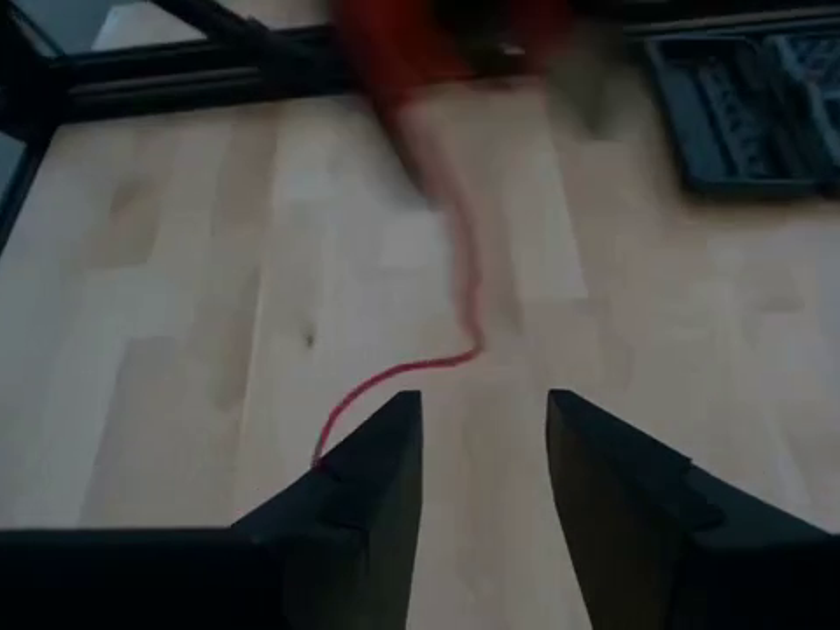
Q1. For alignment with the dark tool tray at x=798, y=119, would you move the gripper left or right?
A1. Right

Q2. up/down in my cam frame to face the dark tool tray
A2. Up

Q3. From the tips of the fingers, how far forward along the approach axis is the dark tool tray (inches)?
A3. About 12.9 in

